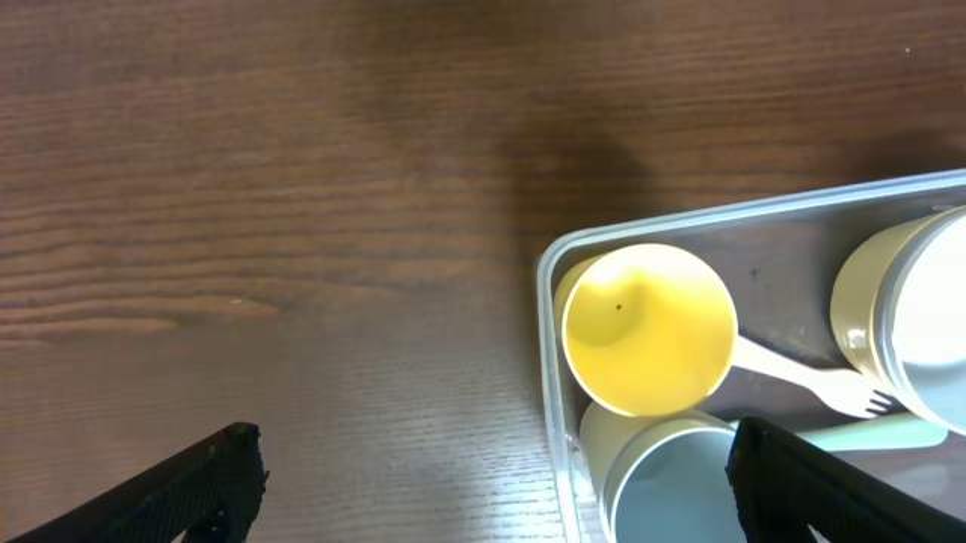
I need to know whether the yellow cup at (645, 315) is less than 0.1 meters from the hand's fingertips.
[1] Yes
[2] No

[2]

Estimate the left/right move needed to align the gripper with the container at (776, 242).
[1] 0.180 meters left
[2] 0.180 meters right

[2]

Please report the left/right offset of the white fork at (842, 386) from the gripper.
[1] 0.224 meters left
[2] 0.224 meters right

[2]

In this picture, how far from the camera is the container at (776, 242)?
[1] 0.185 meters
[2] 0.301 meters

[2]

